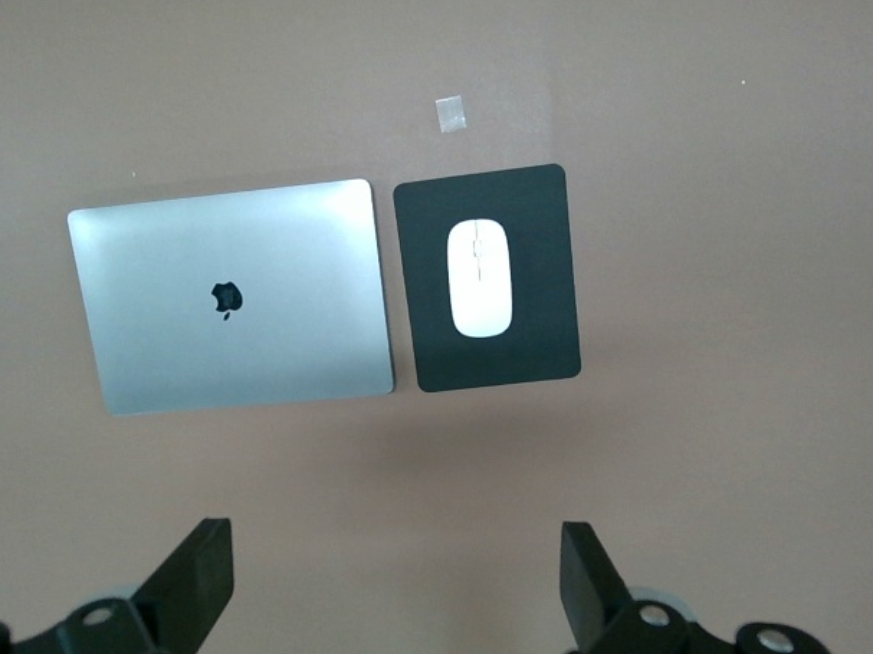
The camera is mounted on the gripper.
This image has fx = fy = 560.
The displacement from the fingertips to the mouse in the end-effector frame is 5.3 cm to the right, 10.8 cm up and 38.5 cm forward.
With respect to the gripper tips, the lateral displacement of the laptop is 19.2 cm to the left.
The gripper's vertical error to the laptop, expressed in its own frame, is 5.2 cm up.
